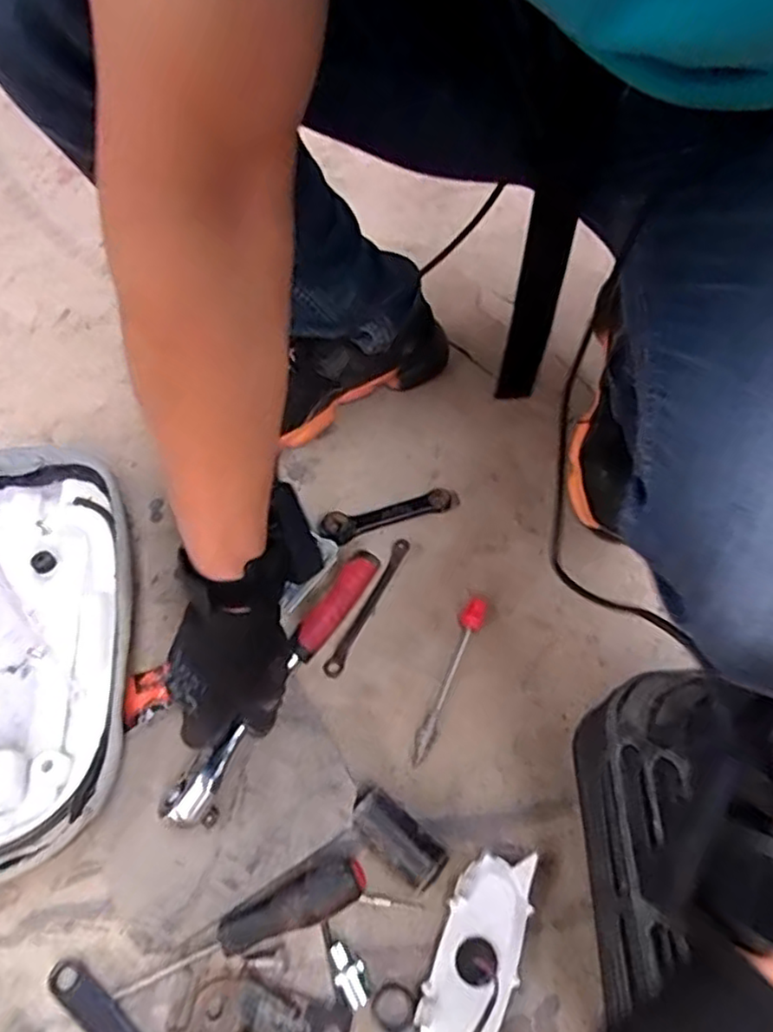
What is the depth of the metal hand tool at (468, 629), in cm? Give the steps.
Edges: (481, 596), (411, 761)
Real span across the line of sight ≈ 15.0 cm
Apparent span = sqrt((481 - 411)^2 + (761 - 596)^2) = 179 px
Focal length ≈ 670 px
Depth = focal length * real span / apparent span = 670 * 15.0 / 179 = 56.1 cm
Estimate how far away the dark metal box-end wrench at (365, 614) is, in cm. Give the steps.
Edges: (406, 540), (327, 677)
Real span across the line of sight ≈ 14.1 cm
Apparent span = sqrt((406 - 327)^2 + (677 - 540)^2) = 158 px
Depth = focal length * real span / apparent span = 670 * 14.1 / 158 = 59.8 cm
